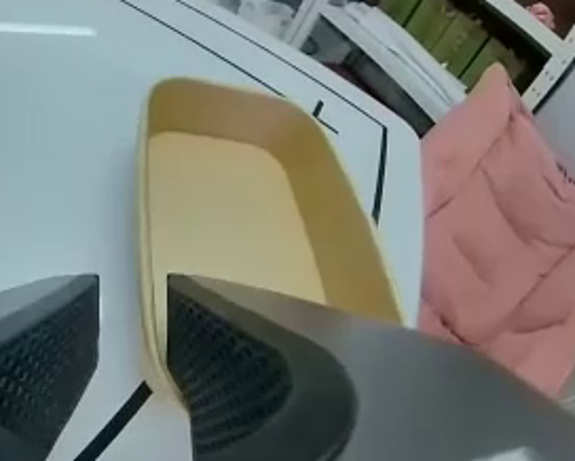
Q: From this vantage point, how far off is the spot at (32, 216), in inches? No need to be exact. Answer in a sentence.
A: Looking through the camera, the spot at (32, 216) is about 5 in away.
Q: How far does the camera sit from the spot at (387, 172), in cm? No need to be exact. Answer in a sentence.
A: The estimated depth of the spot at (387, 172) from the camera is 34 cm.
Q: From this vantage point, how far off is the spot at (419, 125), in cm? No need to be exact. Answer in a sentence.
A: The spot at (419, 125) lies at roughly 185 cm from the camera.
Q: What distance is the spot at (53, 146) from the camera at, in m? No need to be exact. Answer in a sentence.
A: The distance between the lens and the spot at (53, 146) is 0.16 m.
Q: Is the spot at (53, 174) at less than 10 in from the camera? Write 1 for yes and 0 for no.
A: 1
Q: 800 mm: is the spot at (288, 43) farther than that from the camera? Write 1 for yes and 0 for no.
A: 1
